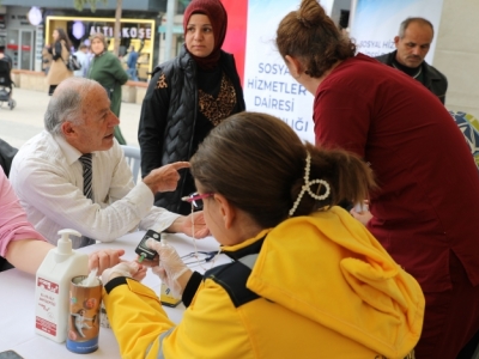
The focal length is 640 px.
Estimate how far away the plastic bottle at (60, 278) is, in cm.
145.0
